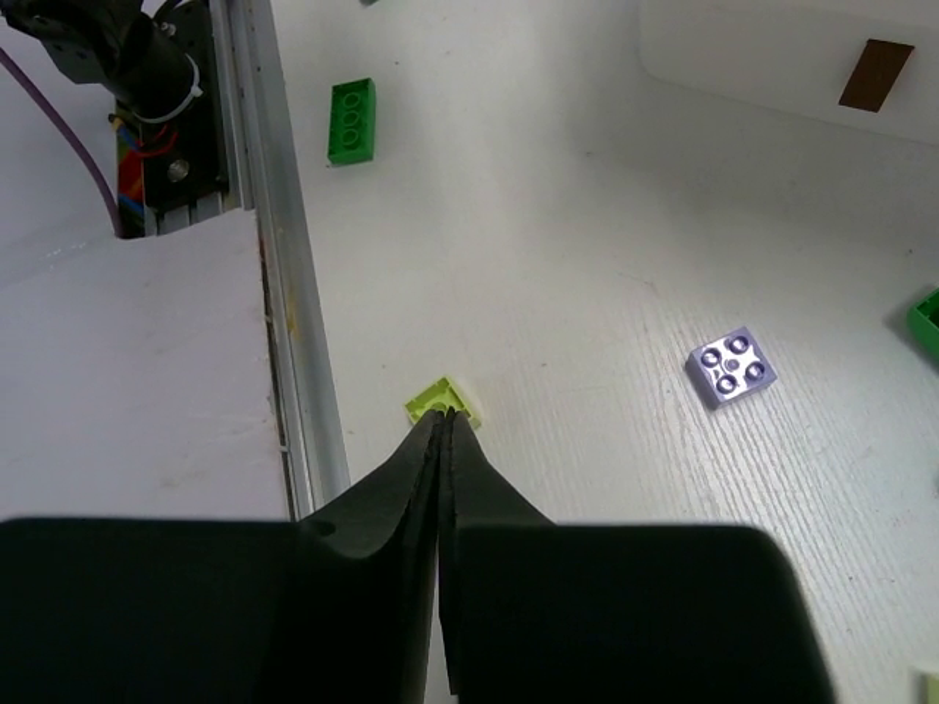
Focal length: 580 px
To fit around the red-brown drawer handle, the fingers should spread 0.8 inches.
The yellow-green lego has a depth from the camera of 13.3 inches.
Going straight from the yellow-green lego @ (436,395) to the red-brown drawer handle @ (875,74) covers 11.1 inches.
